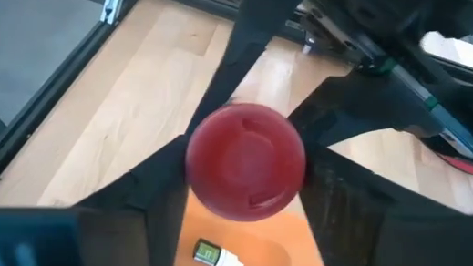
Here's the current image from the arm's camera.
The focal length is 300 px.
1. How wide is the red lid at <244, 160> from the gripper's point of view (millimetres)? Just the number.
37
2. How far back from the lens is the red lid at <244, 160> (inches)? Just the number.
3.5
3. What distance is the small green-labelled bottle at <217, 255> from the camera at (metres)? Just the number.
0.278
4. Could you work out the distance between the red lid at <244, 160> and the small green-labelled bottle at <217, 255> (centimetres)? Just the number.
22.6
